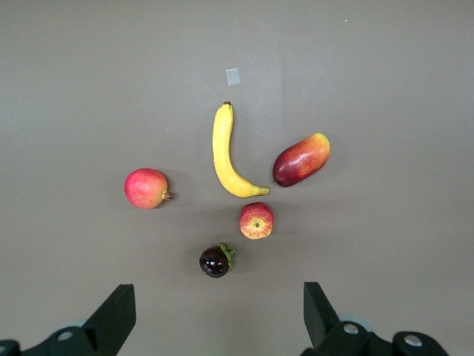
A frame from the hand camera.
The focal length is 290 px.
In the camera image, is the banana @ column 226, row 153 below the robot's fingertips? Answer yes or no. No
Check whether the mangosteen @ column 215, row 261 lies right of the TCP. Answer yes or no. No
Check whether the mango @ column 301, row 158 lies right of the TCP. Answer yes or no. Yes
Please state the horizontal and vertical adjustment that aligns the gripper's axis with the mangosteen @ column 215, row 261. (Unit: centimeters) Left by 3.5 cm; down by 12.2 cm
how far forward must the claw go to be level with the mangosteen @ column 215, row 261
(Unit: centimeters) Roughly 37.0 cm
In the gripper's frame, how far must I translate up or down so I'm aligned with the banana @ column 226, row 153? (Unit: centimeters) Up by 8.0 cm
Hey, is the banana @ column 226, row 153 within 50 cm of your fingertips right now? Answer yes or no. Yes
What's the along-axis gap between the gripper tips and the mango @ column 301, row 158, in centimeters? Roughly 35.0 cm
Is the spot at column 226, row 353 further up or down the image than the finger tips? Down
